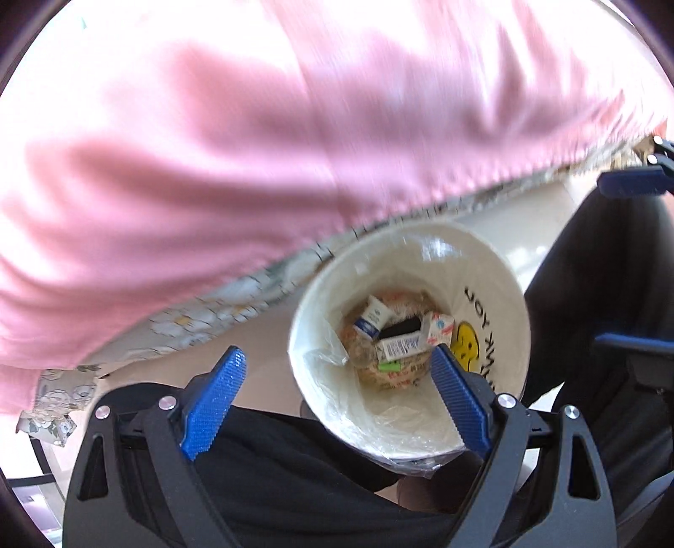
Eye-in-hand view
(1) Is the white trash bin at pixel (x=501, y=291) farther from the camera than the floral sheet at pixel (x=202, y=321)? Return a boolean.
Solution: True
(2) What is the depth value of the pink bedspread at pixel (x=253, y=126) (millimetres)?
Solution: Around 72 millimetres.
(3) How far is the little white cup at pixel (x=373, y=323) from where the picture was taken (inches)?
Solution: Around 17.9 inches.
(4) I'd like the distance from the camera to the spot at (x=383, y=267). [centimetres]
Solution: Around 32.4 centimetres.
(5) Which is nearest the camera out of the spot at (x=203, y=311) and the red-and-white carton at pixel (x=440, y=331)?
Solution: The spot at (x=203, y=311).
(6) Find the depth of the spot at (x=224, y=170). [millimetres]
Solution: Around 79 millimetres.
